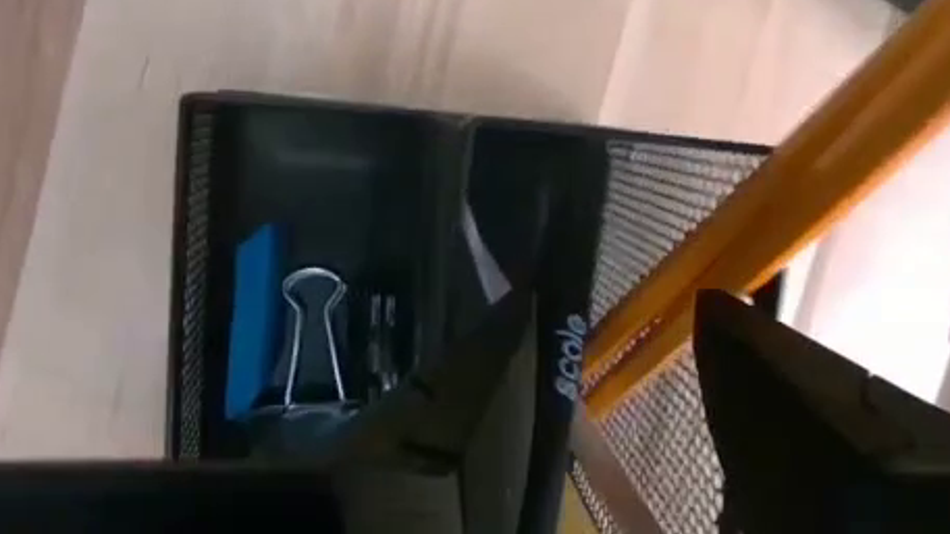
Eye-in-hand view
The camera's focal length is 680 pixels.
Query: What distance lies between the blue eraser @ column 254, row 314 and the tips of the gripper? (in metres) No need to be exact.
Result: 0.10
